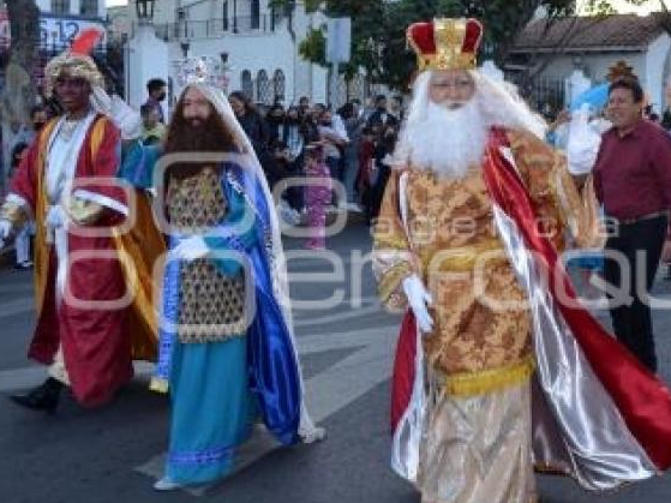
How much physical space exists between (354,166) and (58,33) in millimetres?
24157

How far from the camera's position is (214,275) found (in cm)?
499

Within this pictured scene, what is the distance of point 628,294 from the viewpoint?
612cm

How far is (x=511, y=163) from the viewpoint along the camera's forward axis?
4185mm

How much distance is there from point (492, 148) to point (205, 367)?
169 centimetres

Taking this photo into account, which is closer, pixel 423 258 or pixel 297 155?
pixel 423 258

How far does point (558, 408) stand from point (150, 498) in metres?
1.83

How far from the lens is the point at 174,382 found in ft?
16.2

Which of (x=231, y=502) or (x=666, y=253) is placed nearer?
(x=231, y=502)

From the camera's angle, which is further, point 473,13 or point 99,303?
point 473,13

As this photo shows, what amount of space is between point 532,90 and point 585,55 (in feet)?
40.7

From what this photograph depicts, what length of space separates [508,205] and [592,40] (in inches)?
1520

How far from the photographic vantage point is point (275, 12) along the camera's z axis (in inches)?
1478

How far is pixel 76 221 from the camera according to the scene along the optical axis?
5.87 m

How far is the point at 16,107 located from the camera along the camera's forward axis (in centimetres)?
1368

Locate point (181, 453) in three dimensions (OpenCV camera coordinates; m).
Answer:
(-0.69, 0.90, 4.85)

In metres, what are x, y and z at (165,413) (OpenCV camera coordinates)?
(-0.96, 0.91, 6.10)

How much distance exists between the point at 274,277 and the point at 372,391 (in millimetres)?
1483

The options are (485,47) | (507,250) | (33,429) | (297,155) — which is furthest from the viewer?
(485,47)

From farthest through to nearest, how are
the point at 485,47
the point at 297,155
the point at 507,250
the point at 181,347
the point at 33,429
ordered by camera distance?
the point at 485,47 → the point at 297,155 → the point at 33,429 → the point at 181,347 → the point at 507,250

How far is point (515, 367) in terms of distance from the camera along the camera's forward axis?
13.3ft

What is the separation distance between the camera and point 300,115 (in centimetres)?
1548

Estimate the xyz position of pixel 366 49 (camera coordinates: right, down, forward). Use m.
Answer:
(0.64, -4.12, 21.79)
